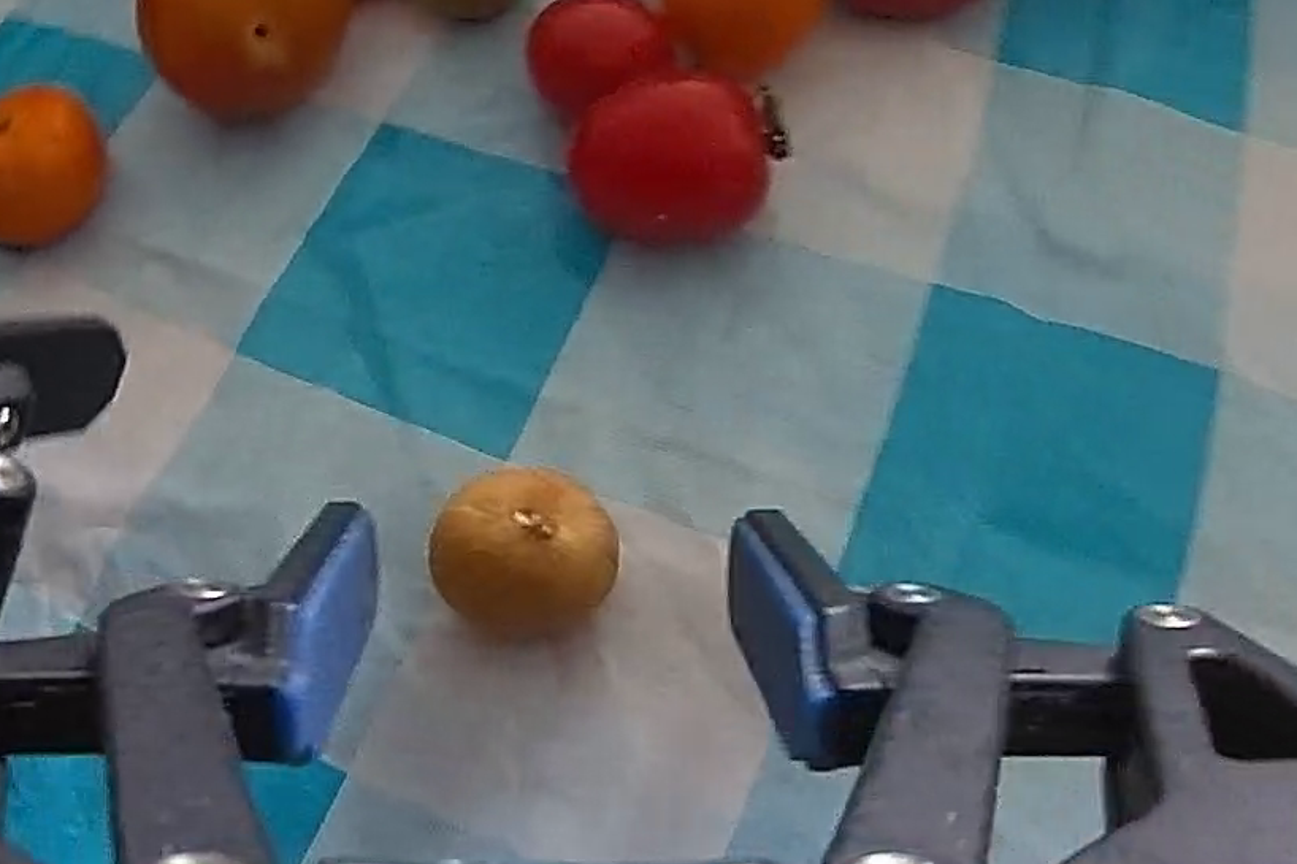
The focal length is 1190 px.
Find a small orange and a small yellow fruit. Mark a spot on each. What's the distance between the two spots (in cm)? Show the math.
Small orange: pixel (30, 168), depth ≈ 21.6 cm
Small yellow fruit: pixel (527, 552), depth ≈ 16.5 cm
Offset in the image plane ≈ 11.5 cm
Depth offset = 21.6 - 16.5 = 5.1 cm
Distance = sqrt(offset in the image plane^2 + depth offset^2) = sqrt(11.5^2 + 5.1^2) = 12.6 cm
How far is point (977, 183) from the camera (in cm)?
21.3
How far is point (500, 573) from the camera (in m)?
0.17
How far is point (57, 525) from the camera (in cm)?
19.6
